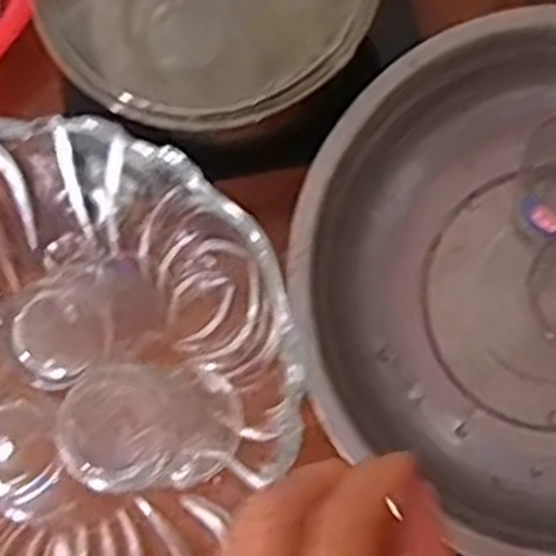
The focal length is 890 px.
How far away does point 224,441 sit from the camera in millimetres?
422

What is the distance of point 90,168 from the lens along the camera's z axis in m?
0.426

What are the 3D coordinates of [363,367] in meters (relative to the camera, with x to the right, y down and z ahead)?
(0.042, 0.043, 0.426)

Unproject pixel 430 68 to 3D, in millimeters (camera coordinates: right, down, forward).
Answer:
(73, -100, 420)

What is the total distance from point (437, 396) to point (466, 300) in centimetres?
5.4

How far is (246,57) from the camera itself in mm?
480

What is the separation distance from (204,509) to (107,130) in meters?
0.176

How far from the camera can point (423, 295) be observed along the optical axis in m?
0.468

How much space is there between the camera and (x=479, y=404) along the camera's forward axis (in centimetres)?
45.7

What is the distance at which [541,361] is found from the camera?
462 mm

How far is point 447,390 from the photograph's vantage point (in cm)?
45.9

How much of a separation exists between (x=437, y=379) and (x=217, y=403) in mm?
115

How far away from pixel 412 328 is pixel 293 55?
0.524 ft

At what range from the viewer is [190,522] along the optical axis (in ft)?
1.376

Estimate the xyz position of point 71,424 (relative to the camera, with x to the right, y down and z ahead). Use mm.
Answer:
(-75, 54, 346)

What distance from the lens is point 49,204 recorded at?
1.455 feet
